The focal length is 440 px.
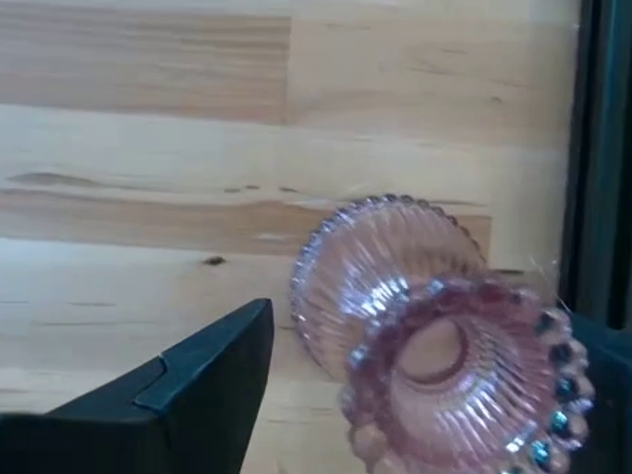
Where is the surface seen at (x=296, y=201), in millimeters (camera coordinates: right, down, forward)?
(-6, -12, 149)

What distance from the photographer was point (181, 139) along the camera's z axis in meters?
0.15

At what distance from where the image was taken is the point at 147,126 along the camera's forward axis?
149 millimetres

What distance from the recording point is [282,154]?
0.486 ft

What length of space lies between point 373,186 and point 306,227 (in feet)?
0.09

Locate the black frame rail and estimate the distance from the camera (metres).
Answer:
[620,156], 0.128 metres

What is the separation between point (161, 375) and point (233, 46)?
11.3cm

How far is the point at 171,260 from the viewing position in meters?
0.15

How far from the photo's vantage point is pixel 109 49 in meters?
0.15

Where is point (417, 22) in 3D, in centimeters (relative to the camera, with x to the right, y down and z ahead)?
(3.4, -7.1, 14.3)

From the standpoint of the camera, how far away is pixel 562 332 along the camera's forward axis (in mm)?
78

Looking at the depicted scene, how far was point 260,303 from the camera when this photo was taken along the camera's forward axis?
0.336ft

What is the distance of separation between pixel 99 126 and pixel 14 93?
2.8 cm

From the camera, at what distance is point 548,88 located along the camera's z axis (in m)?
0.14

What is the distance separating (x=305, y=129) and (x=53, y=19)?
86 mm
